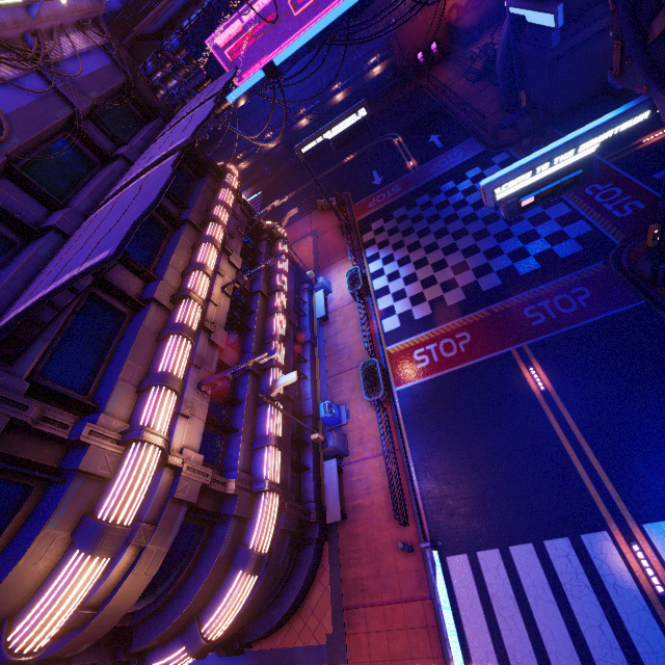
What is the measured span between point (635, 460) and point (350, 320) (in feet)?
45.6

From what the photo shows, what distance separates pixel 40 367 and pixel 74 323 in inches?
64.8

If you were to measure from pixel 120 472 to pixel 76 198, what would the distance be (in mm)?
8176

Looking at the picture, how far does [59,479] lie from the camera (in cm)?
686

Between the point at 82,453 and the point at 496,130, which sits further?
the point at 496,130

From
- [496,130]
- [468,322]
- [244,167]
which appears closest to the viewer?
[468,322]

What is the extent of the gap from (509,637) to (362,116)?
25272 mm

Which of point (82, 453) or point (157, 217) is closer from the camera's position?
point (82, 453)

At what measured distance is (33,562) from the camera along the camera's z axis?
6426mm

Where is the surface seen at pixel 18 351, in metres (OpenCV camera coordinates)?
(-6.43, 0.39, 6.80)

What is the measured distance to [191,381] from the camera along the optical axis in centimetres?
1079

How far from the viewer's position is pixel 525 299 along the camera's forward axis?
15.5 m

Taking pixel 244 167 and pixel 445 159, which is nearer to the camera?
pixel 445 159

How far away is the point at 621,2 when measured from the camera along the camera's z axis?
6.36 metres

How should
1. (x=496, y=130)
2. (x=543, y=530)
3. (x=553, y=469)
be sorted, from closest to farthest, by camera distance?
(x=543, y=530) < (x=553, y=469) < (x=496, y=130)

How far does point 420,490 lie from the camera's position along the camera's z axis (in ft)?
42.9

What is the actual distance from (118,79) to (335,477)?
62.0 ft

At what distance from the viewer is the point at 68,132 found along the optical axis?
1103 cm

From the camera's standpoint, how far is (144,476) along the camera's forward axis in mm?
7504

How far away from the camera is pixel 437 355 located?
52.9 feet

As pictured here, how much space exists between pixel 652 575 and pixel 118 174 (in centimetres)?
2017

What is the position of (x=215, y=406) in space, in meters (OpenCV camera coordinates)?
(-4.32, 2.75, 12.30)

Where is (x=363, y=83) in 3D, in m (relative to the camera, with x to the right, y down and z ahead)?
(3.60, -29.24, 39.06)
